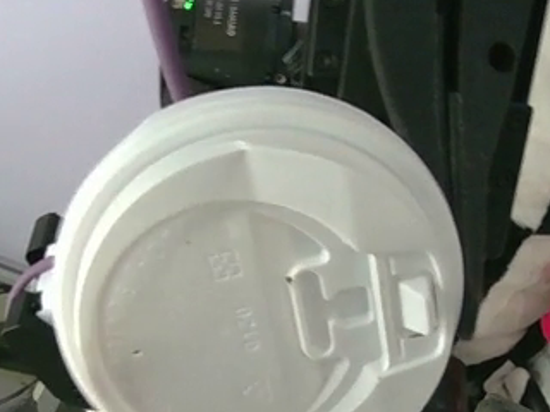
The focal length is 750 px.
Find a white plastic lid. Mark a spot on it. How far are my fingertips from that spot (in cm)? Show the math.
Where the fingertips would meet: pixel (257, 402), depth ≈ 14.9 cm
White plastic lid: pixel (251, 289), depth ≈ 14.2 cm
Ahead = object depth − fingertip depth = 14.2 − 14.9 = -0.7 cm
Right of the fingertips ≈ -0.1 cm
Down from the fingertips ≈ -2.2 cm
Total distance = √(ahead² + right² + down²) = √((-0.7)² + (-0.1)² + (-2.2)²) = 2.3 cm
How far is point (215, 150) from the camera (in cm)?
13.2
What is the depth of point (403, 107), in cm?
19.6
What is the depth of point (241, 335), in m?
0.145
